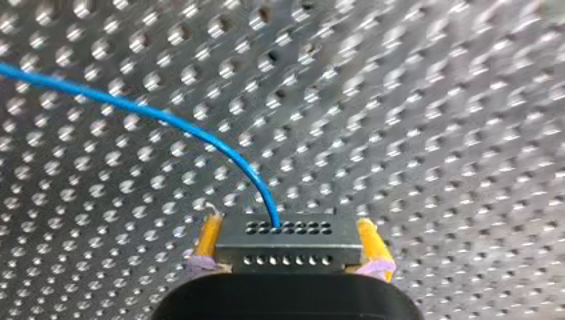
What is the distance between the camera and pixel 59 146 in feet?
0.760

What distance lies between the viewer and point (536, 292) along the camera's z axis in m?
0.279

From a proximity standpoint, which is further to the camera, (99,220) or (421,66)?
(99,220)

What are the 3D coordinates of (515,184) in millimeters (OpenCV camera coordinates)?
(132, 8, 231)

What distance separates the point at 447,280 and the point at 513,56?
0.155 m

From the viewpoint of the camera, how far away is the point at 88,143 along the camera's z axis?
0.753 ft

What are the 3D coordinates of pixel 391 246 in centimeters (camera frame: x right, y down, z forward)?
(7.0, 4.9, 26.1)

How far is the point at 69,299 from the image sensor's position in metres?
0.308

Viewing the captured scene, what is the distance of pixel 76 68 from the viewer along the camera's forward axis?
205mm

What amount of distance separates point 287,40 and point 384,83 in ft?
0.174

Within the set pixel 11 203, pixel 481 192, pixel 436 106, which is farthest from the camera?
pixel 11 203

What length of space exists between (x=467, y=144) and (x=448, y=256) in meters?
0.085

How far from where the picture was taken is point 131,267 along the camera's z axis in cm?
28.4

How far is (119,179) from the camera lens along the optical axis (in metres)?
0.242

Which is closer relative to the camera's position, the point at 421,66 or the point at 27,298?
the point at 421,66

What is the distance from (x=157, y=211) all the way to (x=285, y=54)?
13.0 cm

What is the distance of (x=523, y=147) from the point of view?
0.713 ft

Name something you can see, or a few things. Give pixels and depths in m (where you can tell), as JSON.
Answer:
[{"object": "black connector", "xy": [289, 246], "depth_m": 0.121}, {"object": "blue cable", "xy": [167, 118]}]
